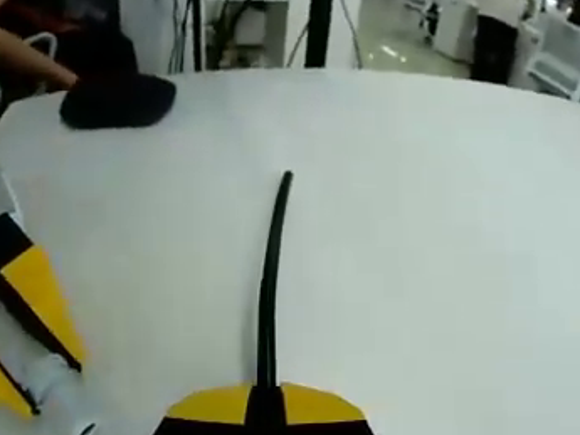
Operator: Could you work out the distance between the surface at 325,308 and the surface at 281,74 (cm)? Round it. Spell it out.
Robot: Twenty-eight centimetres.
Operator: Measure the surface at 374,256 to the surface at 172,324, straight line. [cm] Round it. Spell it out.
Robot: Ten centimetres.
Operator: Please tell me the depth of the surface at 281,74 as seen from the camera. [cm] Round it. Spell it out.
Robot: Thirty-five centimetres.
